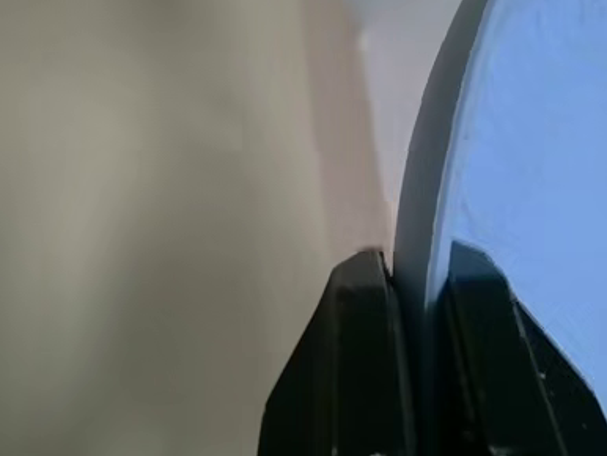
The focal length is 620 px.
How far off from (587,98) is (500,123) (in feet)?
0.110

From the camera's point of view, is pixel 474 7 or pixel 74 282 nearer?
pixel 474 7

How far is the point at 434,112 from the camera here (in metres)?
0.084

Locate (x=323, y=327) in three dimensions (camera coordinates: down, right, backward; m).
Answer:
(0.012, 0.002, -0.072)

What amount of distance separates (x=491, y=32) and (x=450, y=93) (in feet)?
0.034

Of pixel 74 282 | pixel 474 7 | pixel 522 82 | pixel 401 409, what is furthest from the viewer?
pixel 74 282

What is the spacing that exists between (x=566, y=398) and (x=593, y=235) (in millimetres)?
89

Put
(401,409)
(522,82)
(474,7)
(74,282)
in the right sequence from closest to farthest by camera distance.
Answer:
1. (401,409)
2. (474,7)
3. (522,82)
4. (74,282)

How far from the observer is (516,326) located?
2.74 inches

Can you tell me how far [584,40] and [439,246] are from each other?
3.52 inches

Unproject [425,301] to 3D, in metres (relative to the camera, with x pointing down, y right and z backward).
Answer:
(0.009, 0.015, -0.075)

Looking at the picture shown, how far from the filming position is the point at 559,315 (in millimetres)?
134

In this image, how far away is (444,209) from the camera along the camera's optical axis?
75 mm

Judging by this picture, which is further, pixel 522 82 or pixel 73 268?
pixel 73 268

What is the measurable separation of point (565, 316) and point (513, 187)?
1.34 inches

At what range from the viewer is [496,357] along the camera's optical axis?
0.218ft

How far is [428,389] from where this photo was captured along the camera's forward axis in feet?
0.239

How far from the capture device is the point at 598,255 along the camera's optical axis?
0.143 metres

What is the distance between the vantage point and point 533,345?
69mm

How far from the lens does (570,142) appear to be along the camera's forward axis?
136 millimetres

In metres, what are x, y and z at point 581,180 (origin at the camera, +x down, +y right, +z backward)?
(-0.011, 0.063, -0.138)

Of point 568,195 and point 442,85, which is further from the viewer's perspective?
point 568,195
